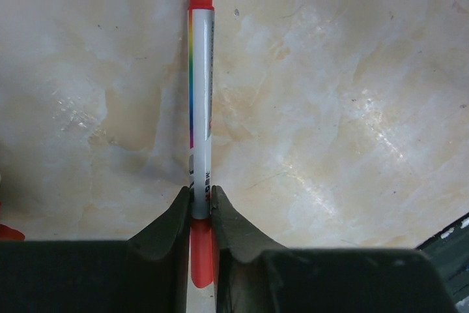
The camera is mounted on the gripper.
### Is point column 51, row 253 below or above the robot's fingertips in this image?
Below

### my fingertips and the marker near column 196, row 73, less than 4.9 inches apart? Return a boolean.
True

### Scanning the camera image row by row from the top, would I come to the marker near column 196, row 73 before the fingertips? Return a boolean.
True

